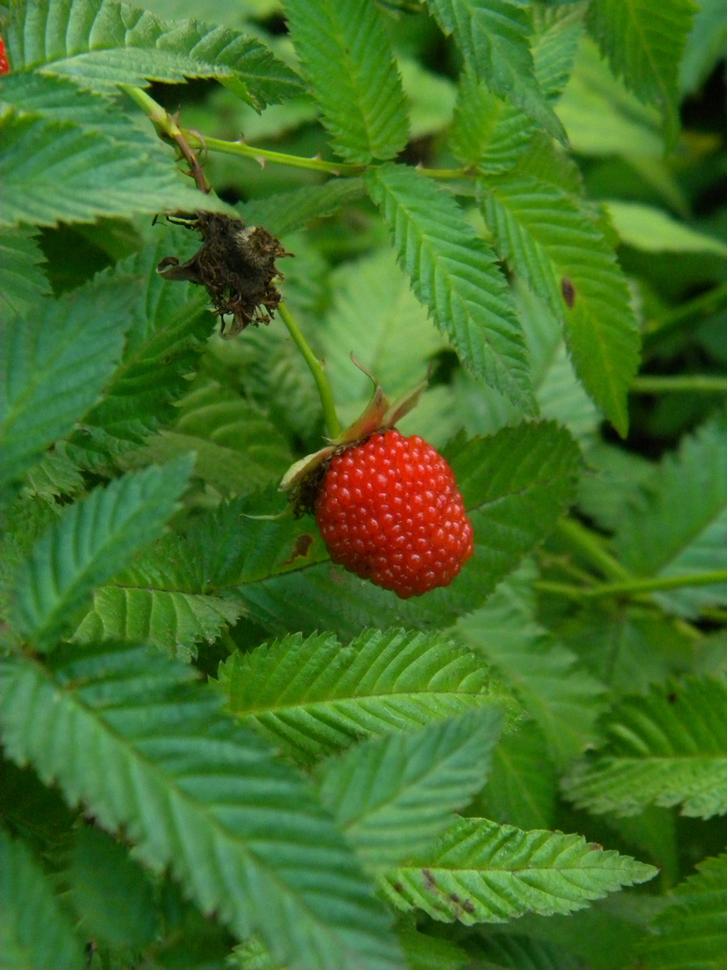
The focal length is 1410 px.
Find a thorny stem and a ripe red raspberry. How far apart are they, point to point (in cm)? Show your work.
Thorny stem: at (253, 152), depth ≈ 18.0 cm
Ripe red raspberry: at (395, 515), depth ≈ 17.0 cm
Offset across the image ≈ 5.0 cm
Depth offset = 18.0 − 17.0 = 1.0 cm
Total distance = √(offset across the image² + depth offset²) = √(5.0² + 1.0²) = 5.1 cm
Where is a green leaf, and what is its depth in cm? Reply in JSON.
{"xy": [498, 518], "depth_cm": 18.8}
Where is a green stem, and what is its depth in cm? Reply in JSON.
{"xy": [314, 371], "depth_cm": 17.6}
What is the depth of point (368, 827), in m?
0.132
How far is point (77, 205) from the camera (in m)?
0.143
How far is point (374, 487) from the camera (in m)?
0.170
